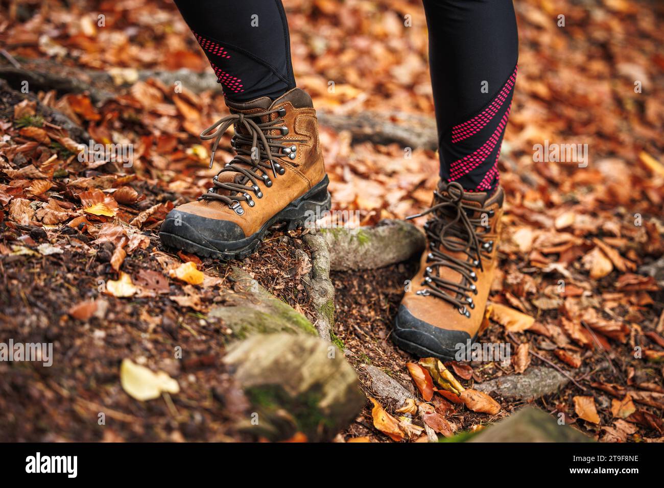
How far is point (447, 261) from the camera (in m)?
1.151
